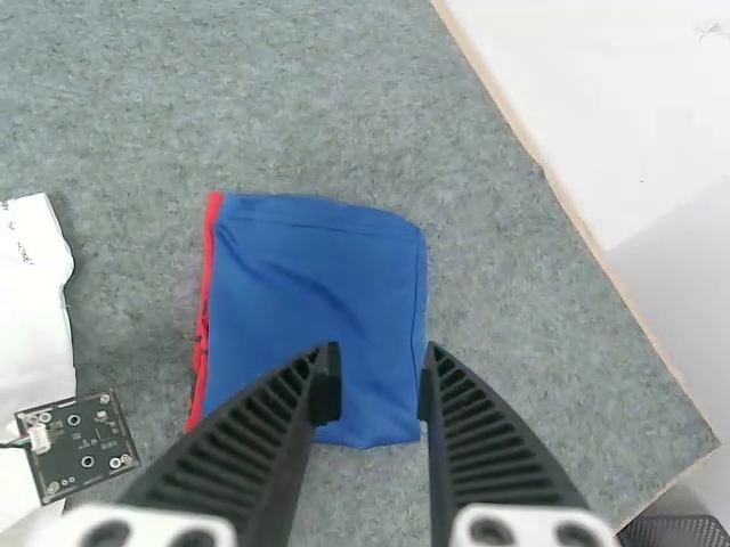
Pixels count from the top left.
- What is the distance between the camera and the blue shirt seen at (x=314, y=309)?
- 0.344 m
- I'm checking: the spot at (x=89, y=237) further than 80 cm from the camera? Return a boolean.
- false
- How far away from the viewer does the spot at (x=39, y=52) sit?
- 0.392 m
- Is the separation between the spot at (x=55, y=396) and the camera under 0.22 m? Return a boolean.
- false
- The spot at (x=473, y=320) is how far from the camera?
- 0.422 m
